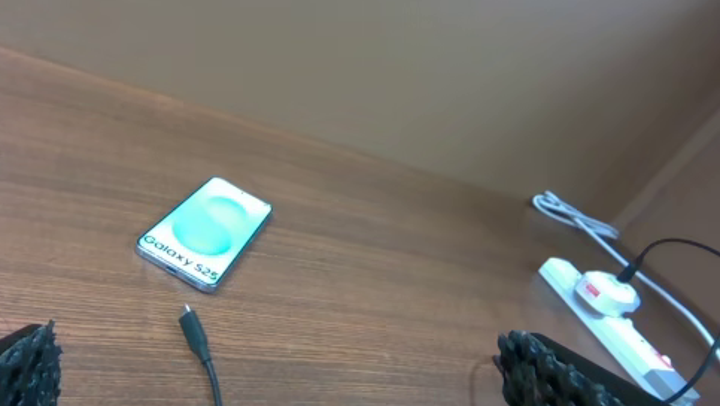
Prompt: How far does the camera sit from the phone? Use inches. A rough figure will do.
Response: 15

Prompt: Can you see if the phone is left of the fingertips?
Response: yes

